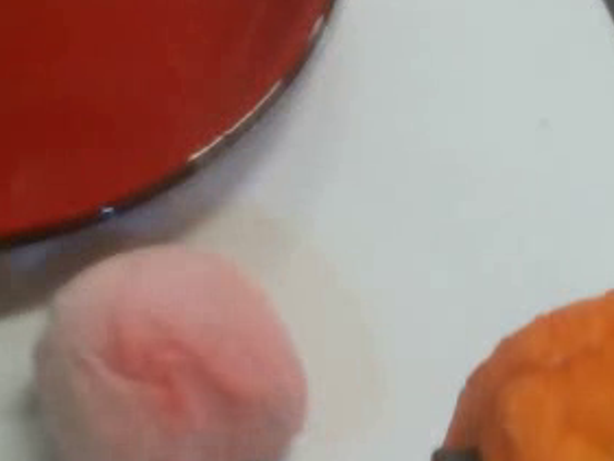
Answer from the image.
Input: Distance from the spot at 355,171 to the spot at 586,136 in millimetres? Leave out the unit.
Output: 80
Input: Distance from the spot at 204,346 to the spot at 376,149 in millimetres? Leave out the unit.
Output: 129
Input: Distance from the spot at 497,81 to the spot at 99,175 in millimetres? Leave out the unit.
Output: 139
Input: Are the camera and the spot at 497,81 separated by more than 1000mm?
Output: No.
Input: how far away is the spot at 586,136 from the camera in this shot
Measure in millimetres. Leave out the unit.
Output: 442
Input: As seen in the photo, which lies farther from the camera: the spot at 99,175 or the spot at 479,451?
Output: spot at 99,175
Input: Tell me how far into the scene the spot at 376,149 sits, measured from the camera. Measure in millimetres. Leave out the unit.
Output: 436
